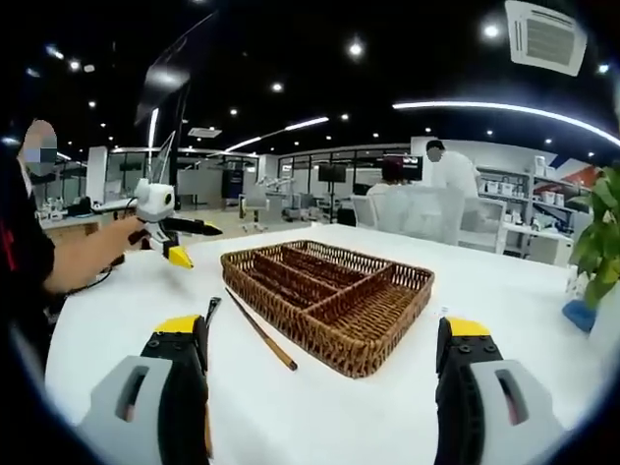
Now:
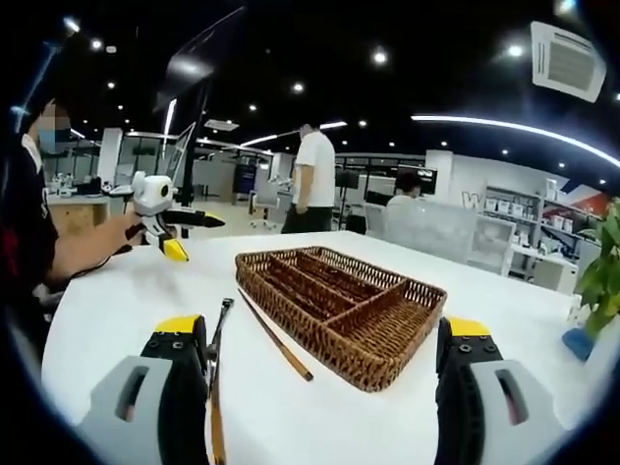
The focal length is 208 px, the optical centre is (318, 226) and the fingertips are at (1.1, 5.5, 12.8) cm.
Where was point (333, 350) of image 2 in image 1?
[315, 337]
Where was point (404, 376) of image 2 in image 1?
[391, 360]
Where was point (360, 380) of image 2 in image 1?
[344, 366]
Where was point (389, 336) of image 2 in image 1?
[376, 321]
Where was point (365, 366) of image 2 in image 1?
[346, 350]
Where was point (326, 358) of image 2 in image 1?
[310, 346]
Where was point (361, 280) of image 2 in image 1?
[346, 268]
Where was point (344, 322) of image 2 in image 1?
[327, 310]
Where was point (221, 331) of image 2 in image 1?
[209, 328]
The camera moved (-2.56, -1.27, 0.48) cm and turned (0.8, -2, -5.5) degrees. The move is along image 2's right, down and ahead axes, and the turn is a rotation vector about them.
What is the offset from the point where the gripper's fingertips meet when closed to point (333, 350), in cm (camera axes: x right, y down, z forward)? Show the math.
Same point in image 1: (315, 337)
Lens distortion: too large to triangulate
Estimated depth ≈ 20.3 cm
Right of the camera ≈ 1.6 cm
Down from the camera ≈ 13.9 cm
Offset = (right, down, depth) - fingertips = (1.6, 13.9, 20.3) - (1.1, 5.5, 12.8) = (0.5, 8.4, 7.5) cm
Between the fingers? no
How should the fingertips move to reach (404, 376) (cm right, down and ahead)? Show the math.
Same point in image 1: (391, 360)
Lens distortion: too large to triangulate
Estimated depth ≈ 19.3 cm
Right of the camera ≈ 10.6 cm
Down from the camera ≈ 18.6 cm
Offset = (right, down, depth) - fingertips = (10.6, 18.6, 19.3) - (1.1, 5.5, 12.8) = (9.5, 13.1, 6.5) cm
Between the fingers? no
